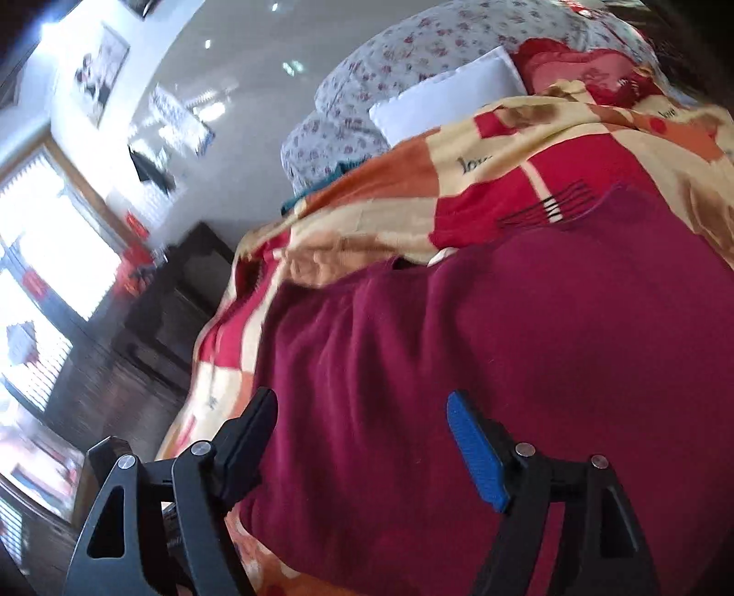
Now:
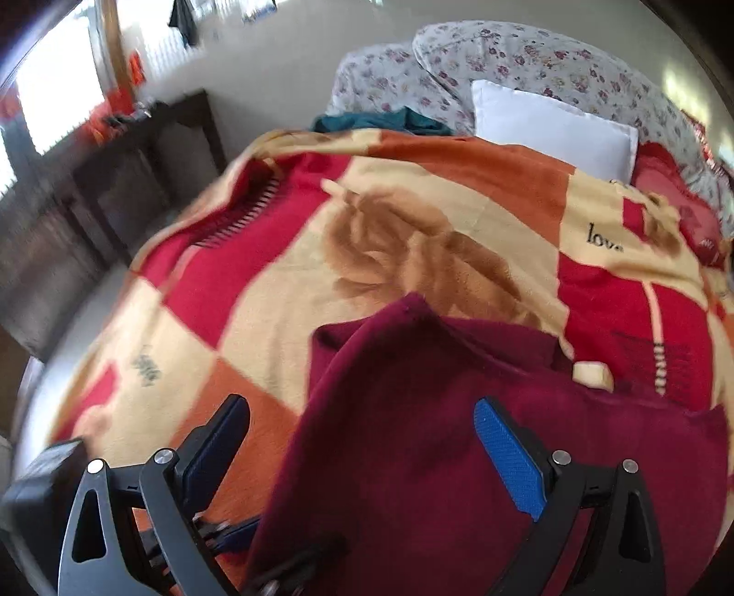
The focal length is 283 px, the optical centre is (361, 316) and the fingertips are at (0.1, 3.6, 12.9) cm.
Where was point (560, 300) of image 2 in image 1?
[437, 231]
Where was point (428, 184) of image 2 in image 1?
[330, 217]
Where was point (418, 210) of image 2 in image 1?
[321, 239]
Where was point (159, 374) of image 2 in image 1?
[217, 401]
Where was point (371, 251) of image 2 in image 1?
[302, 277]
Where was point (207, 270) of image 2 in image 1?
[230, 333]
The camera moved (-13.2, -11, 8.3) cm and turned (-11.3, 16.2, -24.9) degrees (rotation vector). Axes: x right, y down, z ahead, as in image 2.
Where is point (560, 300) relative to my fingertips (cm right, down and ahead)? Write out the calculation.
Match in image 1: (437, 231)
Lens distortion: too large to triangulate
Depth by eye ~ 20.9 cm
Right of the camera ~ 17.9 cm
Down from the camera ~ -1.5 cm
Offset = (right, down, depth) - fingertips = (17.9, -1.5, 20.9) - (0.1, 3.6, 12.9) = (17.8, -5.1, 8.0) cm
Between the fingers? no
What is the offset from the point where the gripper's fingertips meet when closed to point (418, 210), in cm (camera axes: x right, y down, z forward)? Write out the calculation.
Match in image 1: (321, 239)
Lens distortion: small
Corrected for the turn = (321, 239) rotated by (11.3, -16.2, 24.9) degrees = (286, 138)
Parallax in x = 286 - 418 = -132 px
Pixels from centre = 286 - 361 = -75 px
Depth = (focal length * move right - pixels from centre * move ahead) / parallax = (283 * (-13.2) - (-75) * 8.3) / (-132) = (-3735.6 - (-622.5)) / (-132) = -3113.1 / (-132) = 23.6 cm
Right of the camera ~ 5.1 cm
Down from the camera ~ -9.5 cm
Offset = (right, down, depth) - fingertips = (5.1, -9.5, 23.6) - (0.1, 3.6, 12.9) = (5.0, -13.1, 10.7) cm
Between the fingers? no
